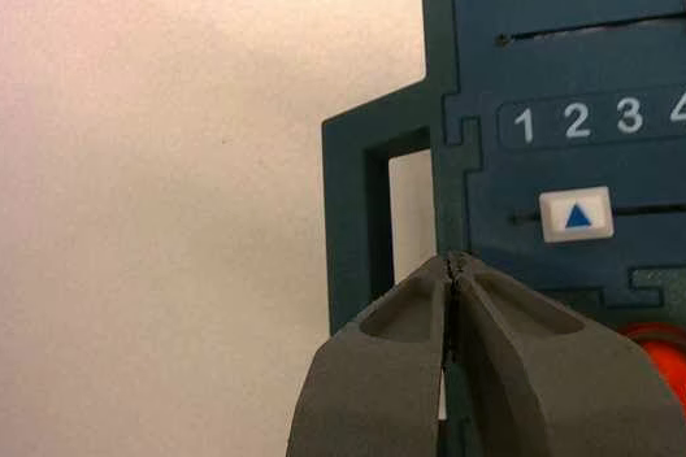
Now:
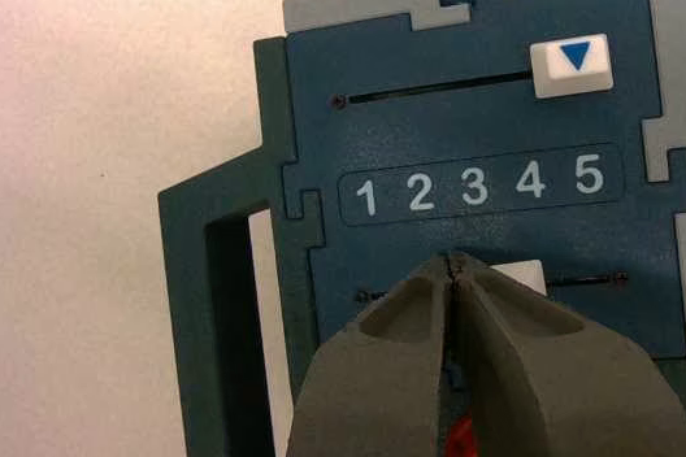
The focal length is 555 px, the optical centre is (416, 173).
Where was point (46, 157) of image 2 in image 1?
[172, 124]
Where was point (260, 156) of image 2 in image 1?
[423, 88]
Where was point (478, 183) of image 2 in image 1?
[633, 112]
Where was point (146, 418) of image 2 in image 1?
[246, 377]
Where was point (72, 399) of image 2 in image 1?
[175, 355]
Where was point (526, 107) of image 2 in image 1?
[682, 42]
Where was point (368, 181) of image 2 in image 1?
[527, 109]
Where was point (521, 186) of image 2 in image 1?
[675, 115]
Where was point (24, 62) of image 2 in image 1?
[160, 38]
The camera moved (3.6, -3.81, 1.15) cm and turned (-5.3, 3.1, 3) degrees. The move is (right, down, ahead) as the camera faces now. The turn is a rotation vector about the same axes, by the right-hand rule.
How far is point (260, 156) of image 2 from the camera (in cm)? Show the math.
Same point in image 1: (423, 88)
Lens distortion: small
With the camera's turn undone = (423, 88) rotated by (5.3, -3.1, -3) degrees = (387, 35)
Shift in x = 387 - 260 = 127 px
Pixels from centre = 387 - 416 = -29 px
Depth = (focal length × move right - pixels from centre × move ahead) / shift = (555 × 3.6 - (-29) × 1.15) / 127 = (1998 - (-33.35)) / 127 = 2031.35 / 127 = 16.0 cm
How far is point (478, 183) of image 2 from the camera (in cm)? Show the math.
Same point in image 1: (633, 112)
Lens distortion: small
With the camera's turn undone = (633, 112) rotated by (5.3, -3.1, -3) degrees = (597, 51)
Shift in y = 51 - 183 = -132 px
Pixels from centre = 51 - 173 = -122 px
Depth = (focal length × move down - pixels from centre × move ahead) / shift = (555 × (-3.81) - (-122) × 1.15) / (-132) = (-2114.55 - (-140.3)) / (-132) = -1974.25 / (-132) = 15.0 cm
